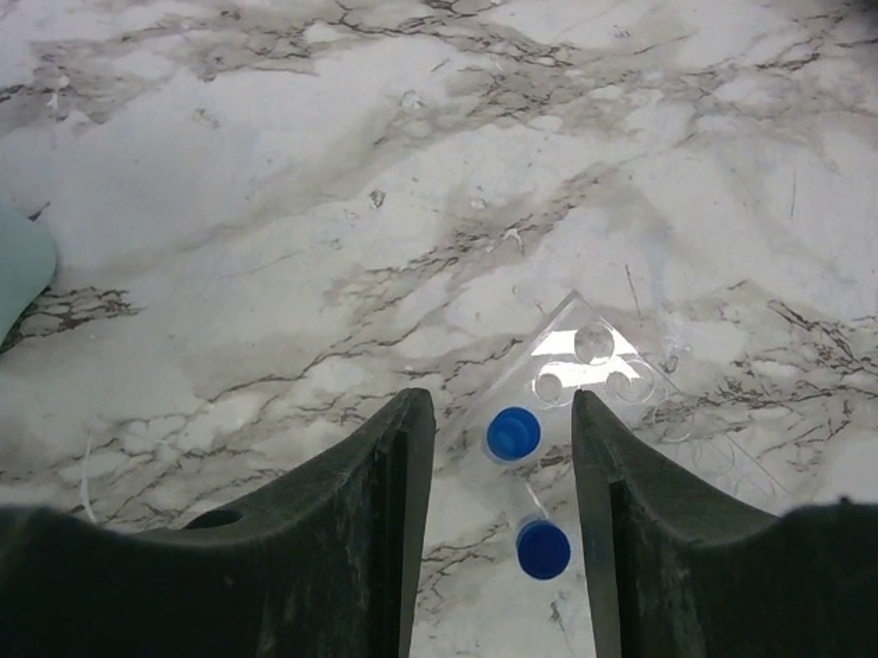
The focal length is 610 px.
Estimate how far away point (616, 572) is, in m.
0.08
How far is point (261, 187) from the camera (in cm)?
24.5
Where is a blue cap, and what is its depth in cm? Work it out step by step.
Pixel: (545, 549)
Opposite edges: (542, 520), (542, 579)
Apparent span = 579 − 520 = 59 px
Physical span ≈ 1.4 cm
Distance = focal length × physical span ÷ apparent span = 610 × 1.4 ÷ 59 = 14.5 cm
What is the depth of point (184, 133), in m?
0.25
